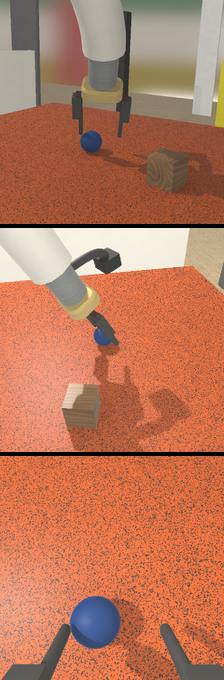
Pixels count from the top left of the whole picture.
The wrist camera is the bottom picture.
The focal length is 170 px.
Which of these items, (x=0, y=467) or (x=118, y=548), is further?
(x=0, y=467)

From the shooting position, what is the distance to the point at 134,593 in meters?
0.184

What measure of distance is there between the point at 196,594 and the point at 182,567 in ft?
0.107

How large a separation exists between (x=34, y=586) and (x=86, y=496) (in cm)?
13.0

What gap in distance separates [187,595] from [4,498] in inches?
10.22

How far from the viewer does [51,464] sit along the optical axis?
238 millimetres

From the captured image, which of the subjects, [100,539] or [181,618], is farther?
[100,539]

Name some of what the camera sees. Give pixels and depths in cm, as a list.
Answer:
- ball (95,622): 13.4 cm

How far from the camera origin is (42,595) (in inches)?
7.43

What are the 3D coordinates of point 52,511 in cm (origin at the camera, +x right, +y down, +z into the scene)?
(-7.7, -7.2, 21.7)

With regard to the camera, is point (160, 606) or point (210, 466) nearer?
point (160, 606)

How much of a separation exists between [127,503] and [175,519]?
6.2cm

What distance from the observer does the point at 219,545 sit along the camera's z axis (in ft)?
0.632

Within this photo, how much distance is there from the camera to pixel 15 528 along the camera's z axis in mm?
214

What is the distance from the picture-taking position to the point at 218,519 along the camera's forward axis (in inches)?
7.91

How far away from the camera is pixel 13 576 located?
197 mm

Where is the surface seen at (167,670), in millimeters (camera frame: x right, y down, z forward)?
(53, 99, 163)

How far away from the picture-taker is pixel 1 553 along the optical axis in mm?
205
